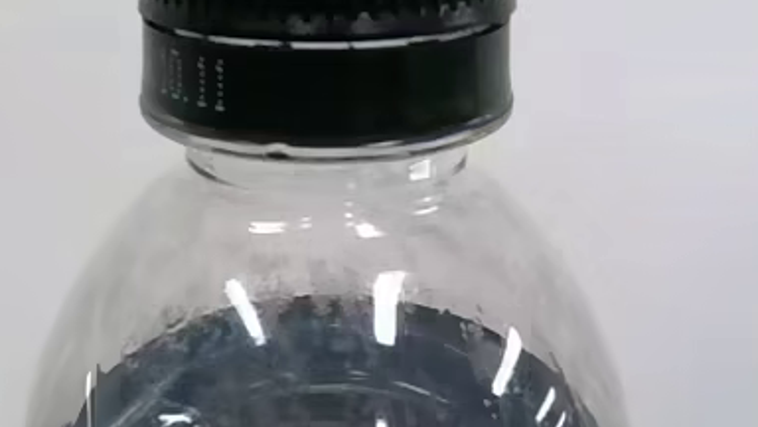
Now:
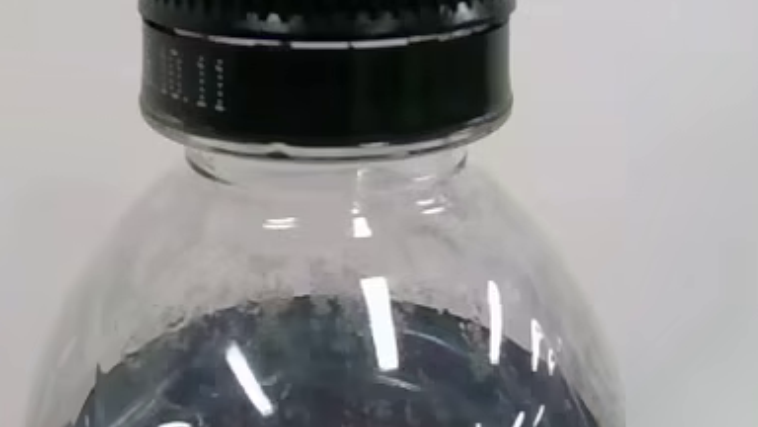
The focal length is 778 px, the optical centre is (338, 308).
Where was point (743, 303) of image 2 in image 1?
out of view
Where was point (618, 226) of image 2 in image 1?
out of view
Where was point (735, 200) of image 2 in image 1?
out of view
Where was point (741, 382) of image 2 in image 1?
out of view
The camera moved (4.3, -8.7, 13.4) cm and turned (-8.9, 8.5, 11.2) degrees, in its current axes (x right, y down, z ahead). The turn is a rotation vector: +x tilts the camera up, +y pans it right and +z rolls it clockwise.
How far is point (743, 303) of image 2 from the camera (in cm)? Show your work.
Same point in image 1: out of view, so can't triangulate
Depth ~ 36.2 cm
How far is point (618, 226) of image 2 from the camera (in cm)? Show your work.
Same point in image 1: out of view, so can't triangulate
Depth ~ 31.6 cm
